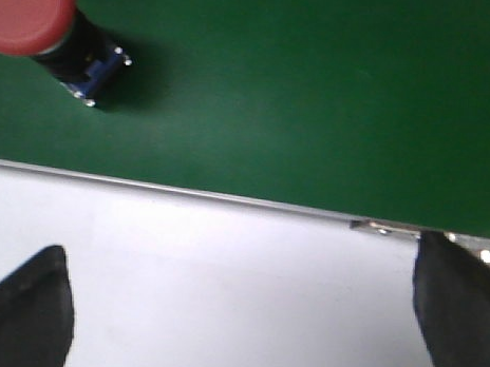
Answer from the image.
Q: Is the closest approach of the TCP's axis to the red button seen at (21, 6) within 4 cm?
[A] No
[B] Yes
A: [A] No
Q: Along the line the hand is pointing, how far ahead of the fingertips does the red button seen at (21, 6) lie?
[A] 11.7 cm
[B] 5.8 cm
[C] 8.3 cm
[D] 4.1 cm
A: [C] 8.3 cm
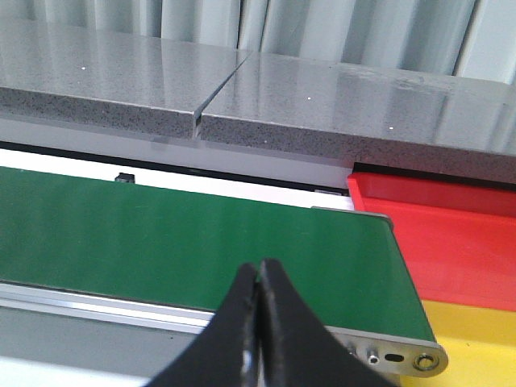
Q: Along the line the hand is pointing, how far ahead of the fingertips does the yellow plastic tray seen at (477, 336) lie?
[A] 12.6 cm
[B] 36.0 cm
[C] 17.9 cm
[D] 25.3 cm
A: [C] 17.9 cm
